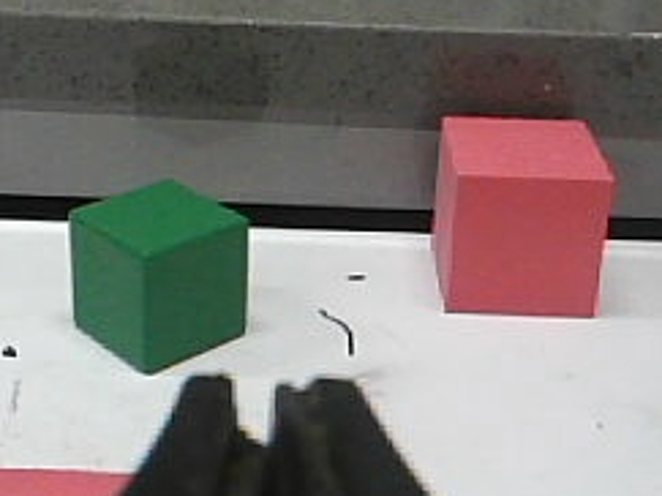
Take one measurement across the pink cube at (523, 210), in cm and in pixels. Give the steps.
Physical size ≈ 7.8 cm
Endpoints: (519, 311), (527, 121)
Apparent size = sqrt((527 - 519)^2 + (311 - 121)^2) = 190 px
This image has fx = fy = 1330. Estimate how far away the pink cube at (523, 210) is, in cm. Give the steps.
Depth = focal length * physical size / apparent size = 1330 * 7.8 / 190 = 54.6 cm
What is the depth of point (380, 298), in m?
0.532
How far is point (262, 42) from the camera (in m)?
0.558
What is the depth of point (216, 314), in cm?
48.8
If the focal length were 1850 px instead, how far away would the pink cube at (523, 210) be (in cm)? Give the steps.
Depth = focal length * physical size / apparent size = 1850 * 7.8 / 190 = 75.9 cm
